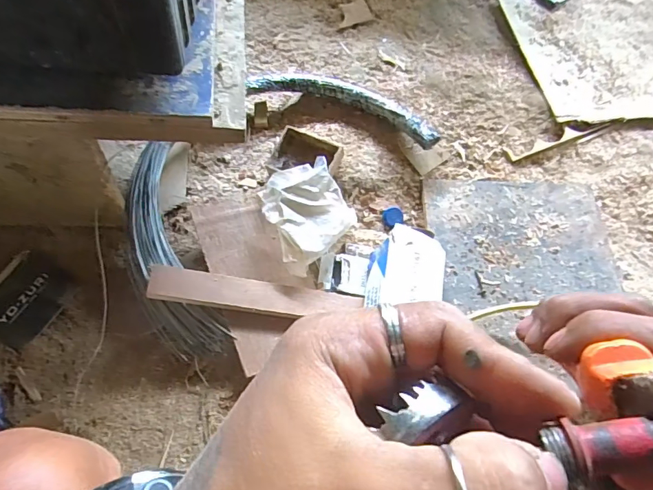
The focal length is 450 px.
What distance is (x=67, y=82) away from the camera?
1.303 ft

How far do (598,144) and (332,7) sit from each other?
57.1cm

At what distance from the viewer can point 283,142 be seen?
2.356 ft

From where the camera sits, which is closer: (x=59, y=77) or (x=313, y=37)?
(x=59, y=77)

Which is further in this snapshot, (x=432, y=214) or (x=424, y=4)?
(x=424, y=4)

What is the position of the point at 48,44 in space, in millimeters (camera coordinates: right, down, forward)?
(-230, -166, 369)

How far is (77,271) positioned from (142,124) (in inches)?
12.14

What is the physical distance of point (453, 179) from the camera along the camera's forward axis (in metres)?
0.765

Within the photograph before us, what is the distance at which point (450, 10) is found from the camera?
0.947 m

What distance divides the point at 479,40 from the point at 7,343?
0.959 m

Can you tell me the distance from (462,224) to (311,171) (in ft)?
0.831

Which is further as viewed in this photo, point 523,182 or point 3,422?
point 523,182

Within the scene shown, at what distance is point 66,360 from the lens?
0.576 meters

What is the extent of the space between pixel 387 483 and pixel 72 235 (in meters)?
0.677

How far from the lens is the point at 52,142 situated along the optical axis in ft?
1.507

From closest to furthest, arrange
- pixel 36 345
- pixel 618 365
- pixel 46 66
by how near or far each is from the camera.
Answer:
pixel 618 365, pixel 46 66, pixel 36 345

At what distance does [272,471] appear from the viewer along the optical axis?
0.105m

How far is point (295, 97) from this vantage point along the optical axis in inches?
31.45

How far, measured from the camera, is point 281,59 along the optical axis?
0.843 meters

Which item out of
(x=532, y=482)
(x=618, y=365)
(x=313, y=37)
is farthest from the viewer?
(x=313, y=37)

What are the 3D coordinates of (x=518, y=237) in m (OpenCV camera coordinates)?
(0.297, -0.011, 0.712)

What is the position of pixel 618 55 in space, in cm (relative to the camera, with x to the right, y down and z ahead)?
(57.5, -37.4, 91.9)

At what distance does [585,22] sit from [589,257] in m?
0.556
